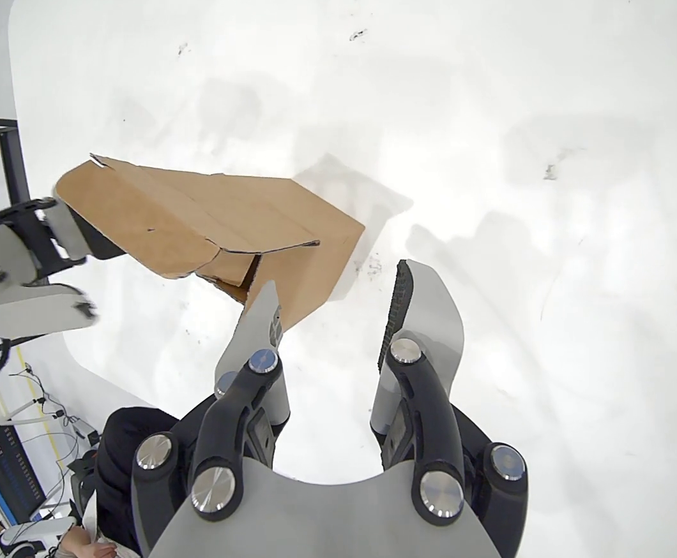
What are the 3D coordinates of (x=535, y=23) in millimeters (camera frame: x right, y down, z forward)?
(113, -148, 165)

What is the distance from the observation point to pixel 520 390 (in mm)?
222

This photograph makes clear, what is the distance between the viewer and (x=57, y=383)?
2454mm

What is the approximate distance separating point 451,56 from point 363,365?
0.245 meters

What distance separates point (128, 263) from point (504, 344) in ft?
1.470

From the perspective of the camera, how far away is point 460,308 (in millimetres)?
228

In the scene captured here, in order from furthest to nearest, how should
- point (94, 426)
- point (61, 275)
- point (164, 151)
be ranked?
1. point (94, 426)
2. point (61, 275)
3. point (164, 151)

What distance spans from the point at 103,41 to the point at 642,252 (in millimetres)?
528

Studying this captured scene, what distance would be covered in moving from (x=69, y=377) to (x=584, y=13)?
3.253m

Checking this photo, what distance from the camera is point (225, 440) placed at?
0.066 m

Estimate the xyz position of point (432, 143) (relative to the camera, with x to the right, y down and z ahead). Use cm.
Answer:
(6.2, -9.2, 20.7)

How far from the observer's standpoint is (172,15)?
27.1cm

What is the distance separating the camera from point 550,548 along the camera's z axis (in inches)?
9.50

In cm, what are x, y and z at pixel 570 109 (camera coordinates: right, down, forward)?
(13.4, -9.9, 16.8)

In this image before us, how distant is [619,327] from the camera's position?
184 millimetres

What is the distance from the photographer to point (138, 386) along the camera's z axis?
1.573 ft

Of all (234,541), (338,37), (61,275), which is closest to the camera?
(234,541)

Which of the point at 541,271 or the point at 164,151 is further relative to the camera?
the point at 164,151

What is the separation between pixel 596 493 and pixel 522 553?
98 millimetres

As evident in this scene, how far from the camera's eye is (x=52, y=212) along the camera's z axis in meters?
0.189

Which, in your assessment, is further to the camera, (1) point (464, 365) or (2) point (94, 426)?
(2) point (94, 426)

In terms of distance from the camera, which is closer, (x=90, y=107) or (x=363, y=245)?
(x=363, y=245)

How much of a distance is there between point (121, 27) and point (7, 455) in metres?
3.705
